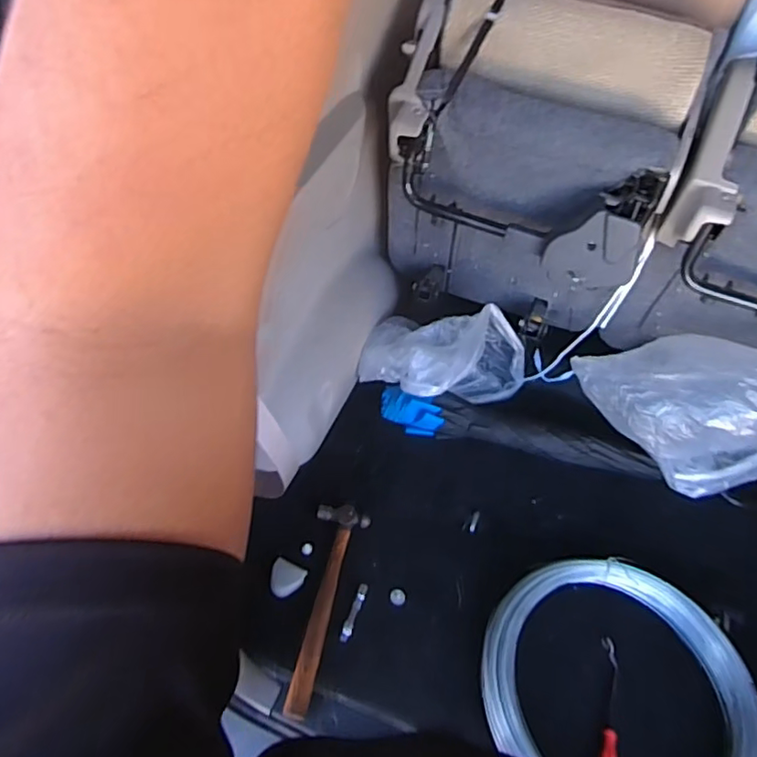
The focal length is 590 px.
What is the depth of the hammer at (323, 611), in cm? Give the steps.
Edge pixels: (350, 505), (282, 713)
True size across the line of sight ≈ 35.6 cm
Size in the image = √((350 - 282)² + (713 - 505)²) = 219 px
Depth = focal length · true size / size in the image = 590 · 35.6 / 219 = 95.9 cm
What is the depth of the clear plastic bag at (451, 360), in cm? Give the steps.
Edge pixels: (357, 371), (524, 350)
True size across the line of sight ≈ 35.4 cm
Size in the image = √((524 - 357)² + (371 - 350)²) = 168 px
Depth = focal length · true size / size in the image = 590 · 35.4 / 168 = 124.3 cm
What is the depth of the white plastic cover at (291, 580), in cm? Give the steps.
Edge pixels: (293, 563), (276, 597)
True size across the line of sight ≈ 6.5 cm
Size in the image = √((293 - 276)² + (597 - 563)²) = 38 px
Depth = focal length · true size / size in the image = 590 · 6.5 / 38 = 100.9 cm
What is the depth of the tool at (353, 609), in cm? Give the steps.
Edge pixels: (364, 583), (342, 642)
True size across the line of sight ≈ 10.3 cm
Size in the image = √((364 - 342)² + (642 - 583)²) = 63 px
Depth = focal length · true size / size in the image = 590 · 10.3 / 63 = 96.5 cm
